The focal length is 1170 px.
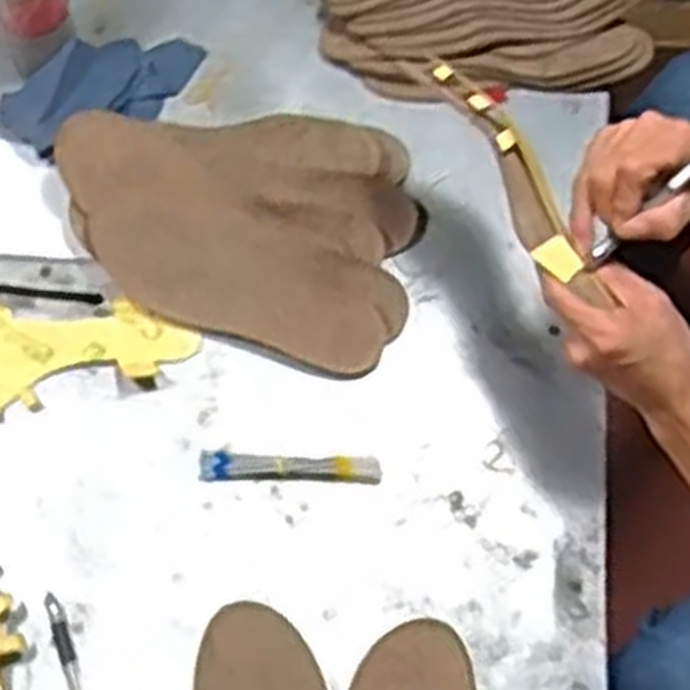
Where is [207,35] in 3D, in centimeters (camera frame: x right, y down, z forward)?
(-12.2, -27.5, 101.8)

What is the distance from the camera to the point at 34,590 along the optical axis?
83.0cm

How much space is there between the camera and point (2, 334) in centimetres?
89.5

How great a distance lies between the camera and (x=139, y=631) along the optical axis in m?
0.83

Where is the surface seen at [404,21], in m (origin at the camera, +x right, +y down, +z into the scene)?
(0.050, -0.272, 0.972)

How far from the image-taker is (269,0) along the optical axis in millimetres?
1034

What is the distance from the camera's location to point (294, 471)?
0.87m

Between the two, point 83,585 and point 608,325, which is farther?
point 83,585

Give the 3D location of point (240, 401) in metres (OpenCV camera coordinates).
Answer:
(-0.080, 0.043, 0.892)

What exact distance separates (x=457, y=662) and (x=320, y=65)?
1.665ft

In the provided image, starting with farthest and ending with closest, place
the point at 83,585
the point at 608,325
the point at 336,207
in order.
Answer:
the point at 336,207 > the point at 83,585 > the point at 608,325

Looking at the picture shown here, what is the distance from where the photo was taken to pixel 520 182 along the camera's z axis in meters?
0.77

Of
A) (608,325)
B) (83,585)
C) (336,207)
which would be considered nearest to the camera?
(608,325)

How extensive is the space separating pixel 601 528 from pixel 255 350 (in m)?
0.29

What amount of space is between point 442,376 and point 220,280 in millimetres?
188

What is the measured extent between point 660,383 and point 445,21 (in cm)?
38.7

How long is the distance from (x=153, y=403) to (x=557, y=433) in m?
0.30

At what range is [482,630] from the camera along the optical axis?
838 mm

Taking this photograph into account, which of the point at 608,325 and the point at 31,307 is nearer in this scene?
the point at 608,325

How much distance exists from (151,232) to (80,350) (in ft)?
0.35

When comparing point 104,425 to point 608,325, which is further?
point 104,425

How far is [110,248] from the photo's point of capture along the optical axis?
3.002 ft

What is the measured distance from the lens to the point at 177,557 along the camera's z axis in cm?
84.9
